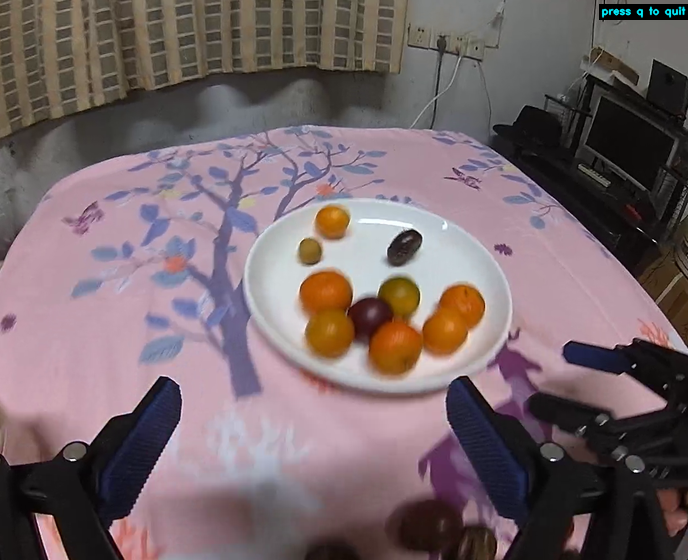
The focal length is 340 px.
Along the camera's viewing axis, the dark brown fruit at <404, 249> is 35 cm out.
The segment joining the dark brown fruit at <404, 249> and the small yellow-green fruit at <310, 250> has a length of 10 cm.
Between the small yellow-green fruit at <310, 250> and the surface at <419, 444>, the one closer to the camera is the surface at <419, 444>.
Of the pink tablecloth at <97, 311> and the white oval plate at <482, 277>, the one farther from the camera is the white oval plate.
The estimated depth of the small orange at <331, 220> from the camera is 37 cm.
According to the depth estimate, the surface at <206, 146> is 55 cm from the camera.
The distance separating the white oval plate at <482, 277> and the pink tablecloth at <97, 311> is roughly 40 cm.
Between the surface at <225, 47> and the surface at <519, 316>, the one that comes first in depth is the surface at <519, 316>.
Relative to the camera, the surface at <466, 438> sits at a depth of 10 cm.
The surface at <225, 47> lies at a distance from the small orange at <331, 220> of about 76 cm.
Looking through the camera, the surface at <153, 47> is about 58 cm away.
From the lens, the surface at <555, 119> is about 100 cm away.
